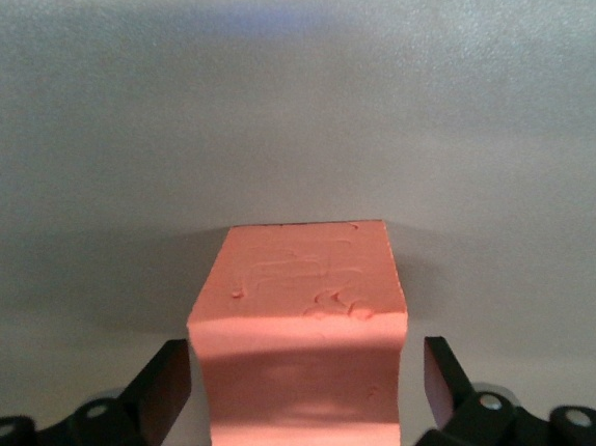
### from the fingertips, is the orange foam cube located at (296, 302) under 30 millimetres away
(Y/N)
N

